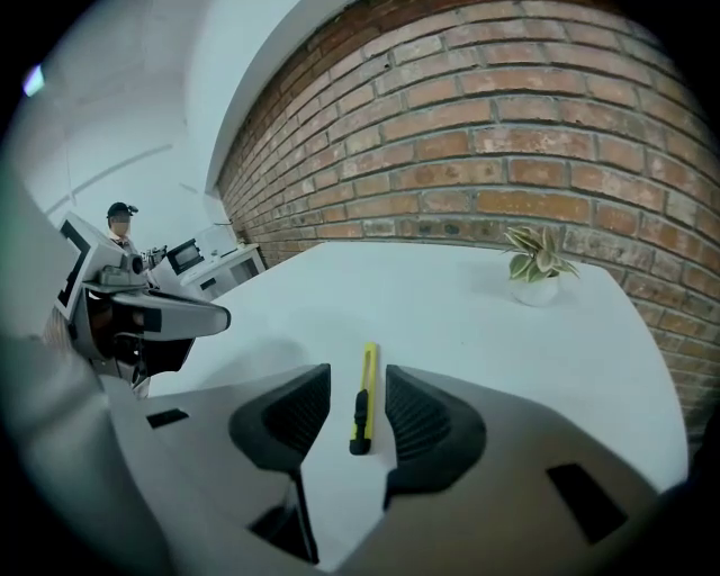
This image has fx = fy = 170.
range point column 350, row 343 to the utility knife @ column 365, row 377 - 4.5 centimeters
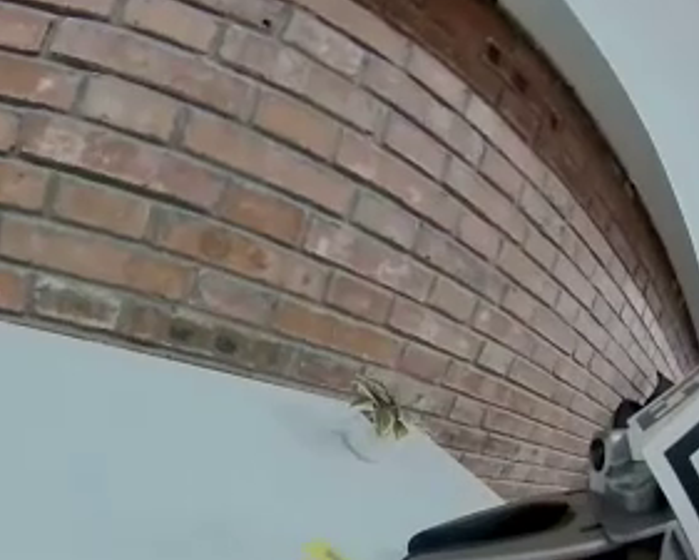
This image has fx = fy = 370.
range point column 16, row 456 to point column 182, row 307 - 29.1 centimeters
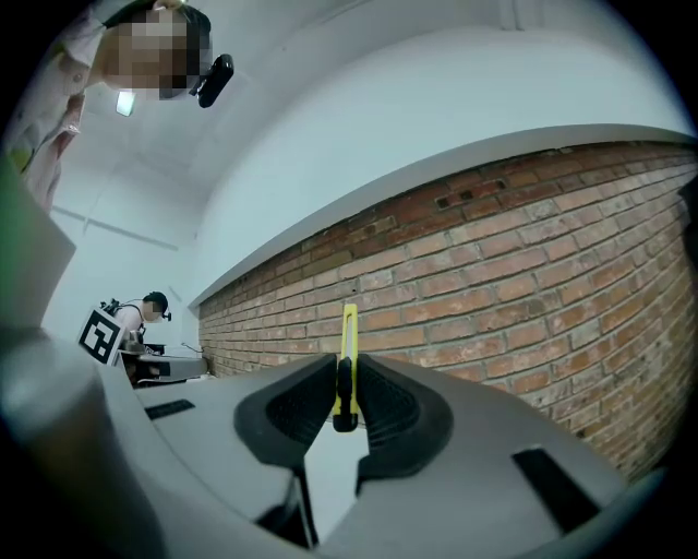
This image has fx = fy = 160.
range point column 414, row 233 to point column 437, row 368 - 37.2 centimeters
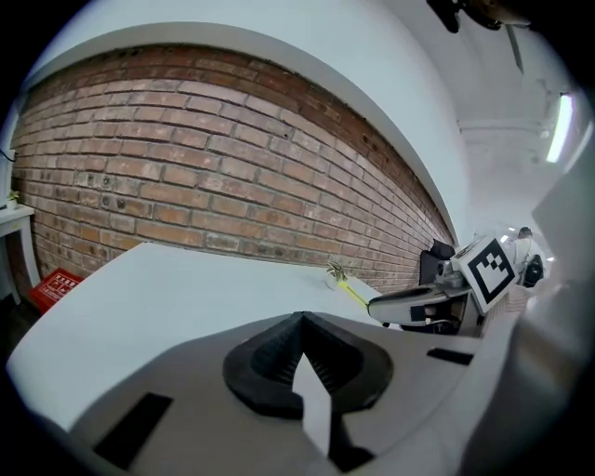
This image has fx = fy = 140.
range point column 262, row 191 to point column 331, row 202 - 26.9 centimeters
